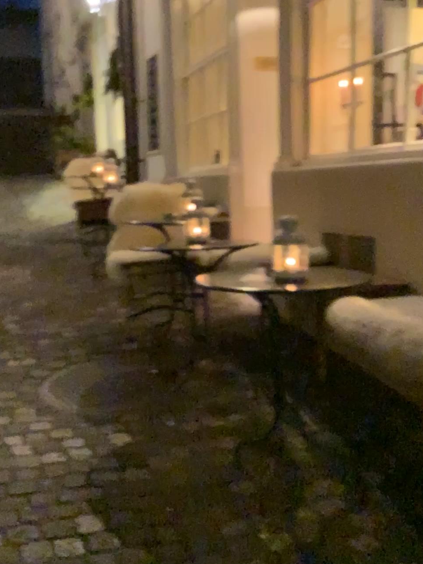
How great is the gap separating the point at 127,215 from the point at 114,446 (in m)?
1.97

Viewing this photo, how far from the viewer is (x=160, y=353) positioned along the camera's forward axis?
3880 mm

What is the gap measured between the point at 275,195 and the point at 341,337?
1.73 meters

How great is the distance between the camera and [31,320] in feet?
14.7

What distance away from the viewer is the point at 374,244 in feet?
10.8

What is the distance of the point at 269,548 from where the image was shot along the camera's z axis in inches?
85.4

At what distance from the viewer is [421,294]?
2912 mm

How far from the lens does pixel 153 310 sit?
4.64m

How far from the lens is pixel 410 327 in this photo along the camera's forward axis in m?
2.43

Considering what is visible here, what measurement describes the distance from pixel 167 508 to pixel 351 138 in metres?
2.34

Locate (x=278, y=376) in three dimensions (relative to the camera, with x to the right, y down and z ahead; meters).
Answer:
(0.23, 0.33, 2.46)

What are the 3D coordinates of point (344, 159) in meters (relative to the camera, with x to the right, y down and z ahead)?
(0.66, -0.61, 3.52)

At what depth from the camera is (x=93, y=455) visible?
2745 millimetres

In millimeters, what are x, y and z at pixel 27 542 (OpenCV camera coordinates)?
(-554, 785, 2157)

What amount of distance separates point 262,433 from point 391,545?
84 cm

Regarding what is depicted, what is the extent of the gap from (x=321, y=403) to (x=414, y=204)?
3.11ft

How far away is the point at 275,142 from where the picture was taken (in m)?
4.41
